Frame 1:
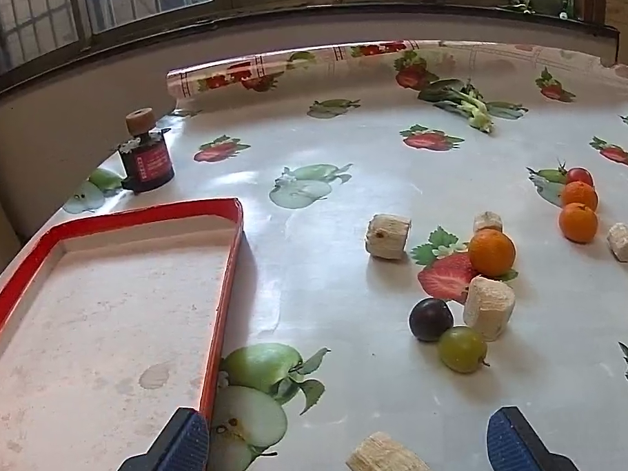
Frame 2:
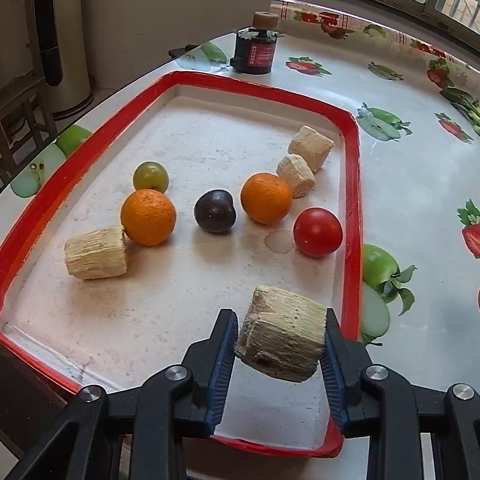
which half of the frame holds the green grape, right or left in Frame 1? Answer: Right.
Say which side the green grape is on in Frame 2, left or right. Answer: Left.
